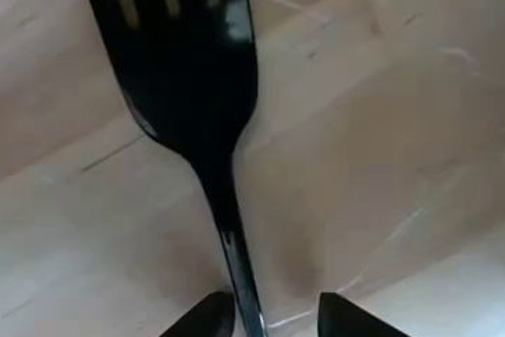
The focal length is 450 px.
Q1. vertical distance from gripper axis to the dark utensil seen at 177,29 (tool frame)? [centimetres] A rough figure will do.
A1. From the hand camera's perspective, the dark utensil seen at 177,29 is offset from the gripper centerline by 6 cm up.

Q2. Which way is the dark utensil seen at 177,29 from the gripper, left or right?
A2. The lateral correction needed for the dark utensil seen at 177,29 is to the left.

